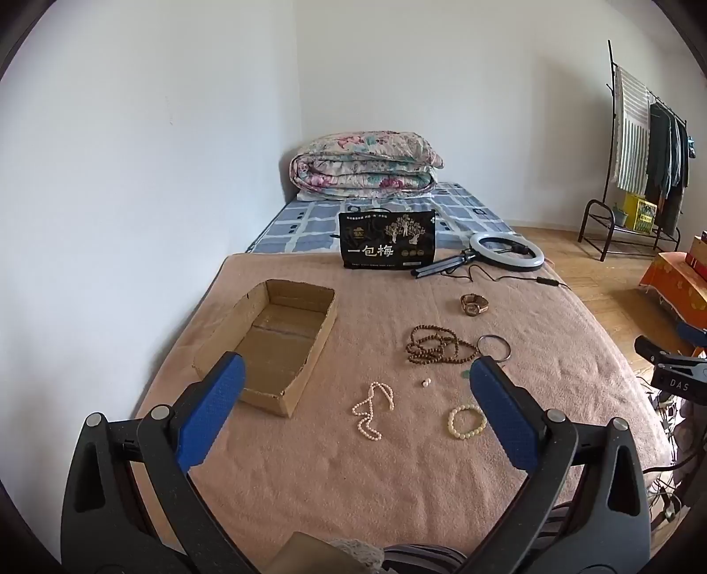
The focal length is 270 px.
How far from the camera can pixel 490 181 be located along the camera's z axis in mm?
1662

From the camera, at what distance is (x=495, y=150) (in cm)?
154.2

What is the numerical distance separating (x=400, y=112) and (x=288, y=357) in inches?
63.16

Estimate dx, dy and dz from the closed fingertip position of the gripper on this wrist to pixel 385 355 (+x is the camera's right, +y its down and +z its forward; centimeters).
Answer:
(5.4, 9.9, 32.7)

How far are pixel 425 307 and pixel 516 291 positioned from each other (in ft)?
0.84

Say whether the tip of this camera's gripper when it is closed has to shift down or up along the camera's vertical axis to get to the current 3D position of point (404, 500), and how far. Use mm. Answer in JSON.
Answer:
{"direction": "down", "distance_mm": 236}

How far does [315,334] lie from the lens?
49.8cm

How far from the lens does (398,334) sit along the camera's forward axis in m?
0.50

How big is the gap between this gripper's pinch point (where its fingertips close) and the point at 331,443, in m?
0.27

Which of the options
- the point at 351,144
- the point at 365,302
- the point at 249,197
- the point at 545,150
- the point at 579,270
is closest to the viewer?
the point at 365,302

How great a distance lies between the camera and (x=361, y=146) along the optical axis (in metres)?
1.16

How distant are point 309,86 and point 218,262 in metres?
1.34

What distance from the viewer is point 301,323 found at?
524 millimetres

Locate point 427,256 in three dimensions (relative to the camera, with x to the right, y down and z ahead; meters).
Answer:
(0.186, -0.055, 0.671)

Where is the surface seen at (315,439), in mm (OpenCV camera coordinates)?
(-54, 223, 327)

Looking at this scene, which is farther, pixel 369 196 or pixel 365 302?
pixel 369 196

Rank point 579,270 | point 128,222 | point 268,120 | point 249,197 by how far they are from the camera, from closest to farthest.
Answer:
point 128,222 → point 249,197 → point 268,120 → point 579,270

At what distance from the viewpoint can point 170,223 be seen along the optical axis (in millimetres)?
489

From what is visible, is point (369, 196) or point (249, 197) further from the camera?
point (369, 196)

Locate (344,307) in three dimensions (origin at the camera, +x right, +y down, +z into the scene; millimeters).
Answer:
(-20, 62, 580)

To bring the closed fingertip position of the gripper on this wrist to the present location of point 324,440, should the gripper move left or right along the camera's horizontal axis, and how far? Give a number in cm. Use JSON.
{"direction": "left", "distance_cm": 4.1}

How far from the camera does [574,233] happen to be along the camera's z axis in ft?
5.70

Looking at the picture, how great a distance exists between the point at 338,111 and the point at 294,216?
849 mm

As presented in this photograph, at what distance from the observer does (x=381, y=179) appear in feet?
4.15

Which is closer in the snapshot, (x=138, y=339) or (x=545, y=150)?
(x=138, y=339)

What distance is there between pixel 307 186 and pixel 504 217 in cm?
146.5

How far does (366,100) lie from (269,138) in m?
0.78
